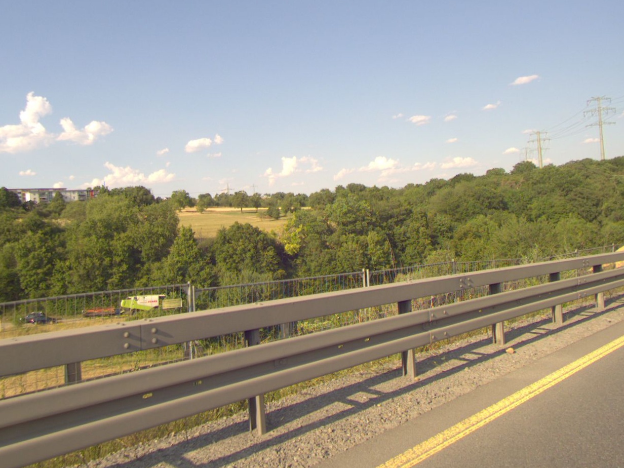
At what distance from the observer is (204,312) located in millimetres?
59411

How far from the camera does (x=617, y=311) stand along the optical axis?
8.77m

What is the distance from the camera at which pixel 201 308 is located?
5901cm

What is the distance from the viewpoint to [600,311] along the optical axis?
28.9 ft

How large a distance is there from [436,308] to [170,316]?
4939cm

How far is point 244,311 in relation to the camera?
56245mm

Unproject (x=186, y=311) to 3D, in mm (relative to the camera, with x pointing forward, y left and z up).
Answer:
(55974, 14338, -8455)

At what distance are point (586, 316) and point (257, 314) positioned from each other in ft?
167

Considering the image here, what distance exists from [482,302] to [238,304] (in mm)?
46613

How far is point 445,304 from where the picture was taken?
985 centimetres

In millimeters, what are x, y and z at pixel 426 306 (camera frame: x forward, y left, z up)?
(9927, -2110, -1318)

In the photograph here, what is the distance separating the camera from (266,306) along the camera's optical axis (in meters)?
57.4

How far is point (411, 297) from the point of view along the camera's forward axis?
6901 cm

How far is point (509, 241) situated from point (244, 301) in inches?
1744

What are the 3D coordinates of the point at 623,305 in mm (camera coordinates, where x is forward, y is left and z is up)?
(9447, -5283, -1163)

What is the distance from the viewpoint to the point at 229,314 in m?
57.1
